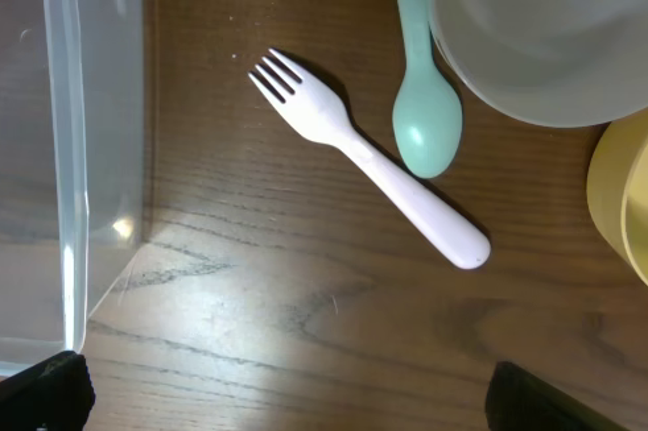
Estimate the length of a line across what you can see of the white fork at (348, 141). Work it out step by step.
Actual size ≈ 15.2 cm
Edges: (269, 70), (483, 262)
Size in pixels = √((483 - 269)² + (262 - 70)²) = 288 px
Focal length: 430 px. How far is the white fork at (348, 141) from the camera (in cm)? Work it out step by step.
Depth = focal length × actual size / size in pixels = 430 × 15.2 / 288 = 22.7 cm
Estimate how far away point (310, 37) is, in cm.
20.7
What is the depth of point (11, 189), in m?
0.238
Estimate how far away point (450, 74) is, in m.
0.210
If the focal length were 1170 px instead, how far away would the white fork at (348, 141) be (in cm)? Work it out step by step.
Depth = focal length × actual size / size in pixels = 1170 × 15.2 / 288 = 61.8 cm
